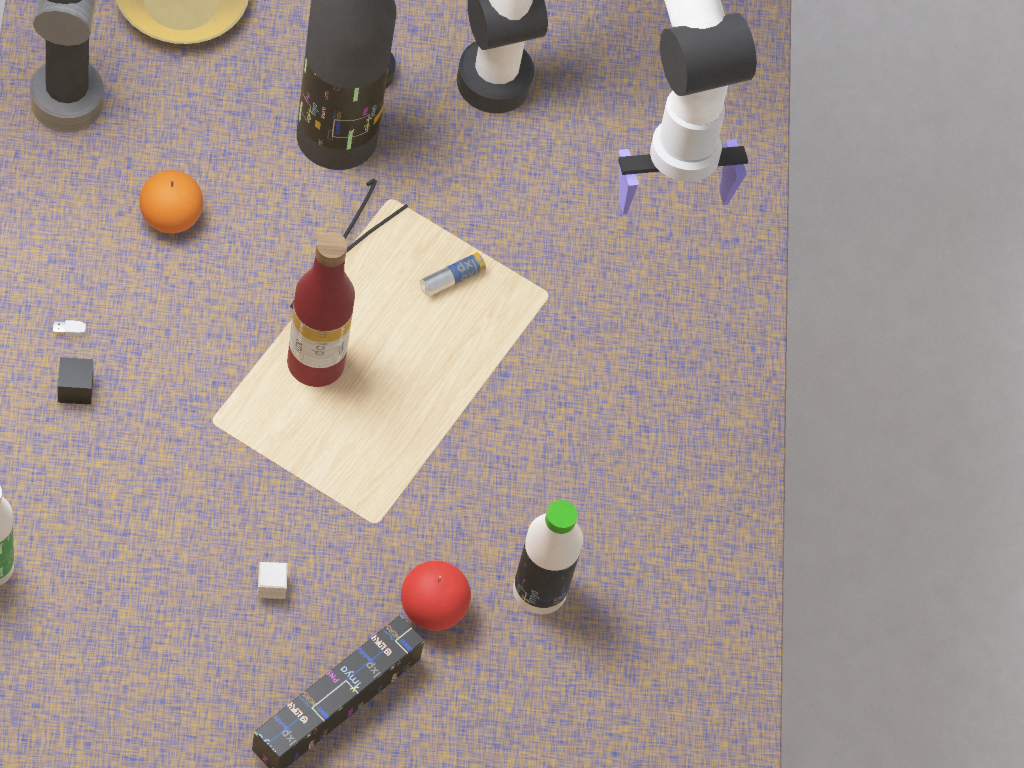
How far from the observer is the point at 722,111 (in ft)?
9.87

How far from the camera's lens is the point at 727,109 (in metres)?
3.61

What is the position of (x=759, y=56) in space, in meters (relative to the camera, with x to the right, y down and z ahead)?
(0.276, -0.365, 3.654)

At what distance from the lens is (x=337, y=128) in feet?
11.30

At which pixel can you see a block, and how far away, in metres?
[75, 380], 3.313 metres

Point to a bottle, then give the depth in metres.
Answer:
(322, 316), 3.258 metres

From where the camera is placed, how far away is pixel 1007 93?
466.8cm

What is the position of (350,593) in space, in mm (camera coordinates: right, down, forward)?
(-161, 209, 3272)

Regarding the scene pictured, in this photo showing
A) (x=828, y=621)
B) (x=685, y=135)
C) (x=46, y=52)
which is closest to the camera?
(x=685, y=135)

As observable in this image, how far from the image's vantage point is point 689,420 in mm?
3415

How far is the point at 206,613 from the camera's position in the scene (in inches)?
127.64

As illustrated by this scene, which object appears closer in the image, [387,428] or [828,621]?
[387,428]

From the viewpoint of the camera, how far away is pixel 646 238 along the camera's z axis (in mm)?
3519

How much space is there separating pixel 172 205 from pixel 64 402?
0.780 ft

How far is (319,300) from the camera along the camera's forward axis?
3246mm

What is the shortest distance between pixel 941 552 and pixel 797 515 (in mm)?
194

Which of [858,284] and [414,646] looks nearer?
[414,646]

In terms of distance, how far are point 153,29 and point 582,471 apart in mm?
688

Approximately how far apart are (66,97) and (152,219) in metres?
0.17
